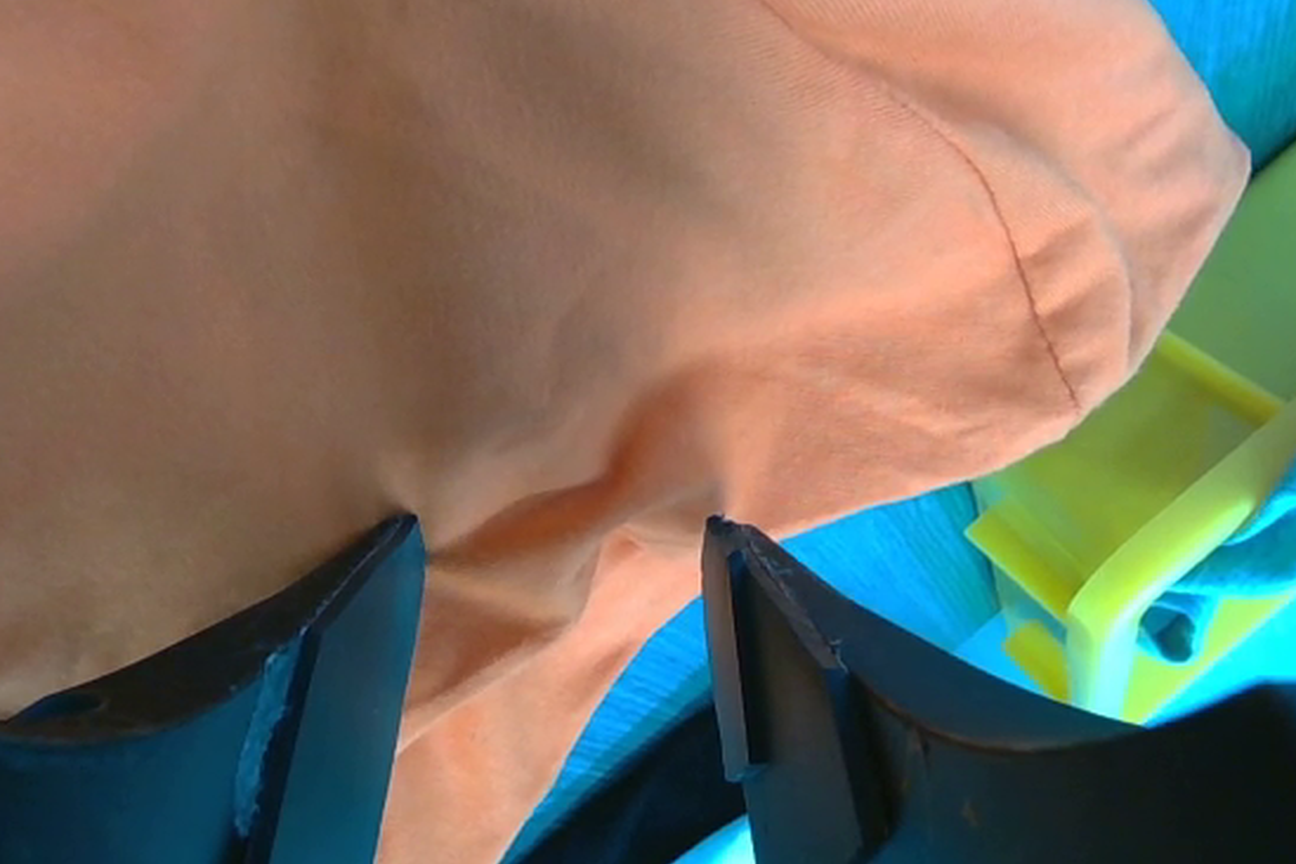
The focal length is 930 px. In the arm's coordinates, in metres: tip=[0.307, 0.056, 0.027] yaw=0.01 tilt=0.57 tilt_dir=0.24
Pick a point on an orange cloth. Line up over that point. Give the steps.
Orange cloth: pixel (567, 211)
Where the gripper would land: (546, 525)
Error right in the image ~ 0.009 m
Error up in the image ~ 0.051 m
Image right, in the arm's axes = (cos(yaw), sin(yaw)) = (cos(0.01), sin(0.01)) = (1.000, 0.010)
Image up, in the arm's axes = (-sin(yaw), cos(yaw)) = (-0.010, 1.000)
Move = error right * image right + error up * image up = 0.009 * (1.000, 0.010) + 0.051 * (-0.010, 1.000) = (0.008, 0.051) m
Goal = tip + move = (0.307, 0.056) + (0.008, 0.051) = (0.315, 0.107) m
Length of the move = sqrt(0.008**2 + 0.051**2) = 0.052 m
Lined up to begin with (within 0.02 m)? 0.052 >= 0.02, so no
